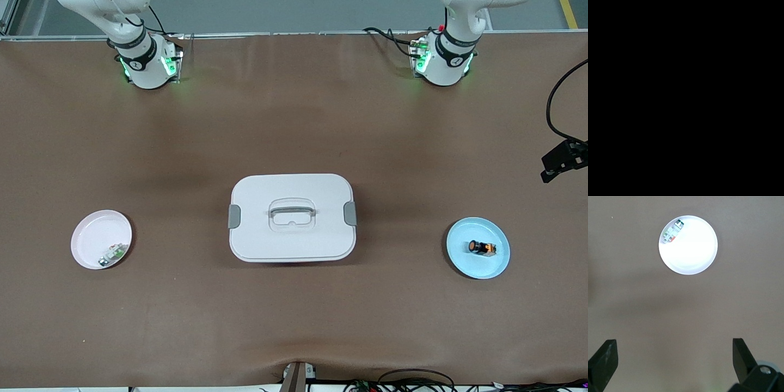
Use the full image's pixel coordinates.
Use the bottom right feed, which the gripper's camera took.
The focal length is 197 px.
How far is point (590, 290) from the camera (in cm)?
66.2
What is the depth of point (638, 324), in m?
0.674
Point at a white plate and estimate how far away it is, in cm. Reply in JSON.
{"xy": [694, 252], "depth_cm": 63.0}
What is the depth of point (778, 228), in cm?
61.4
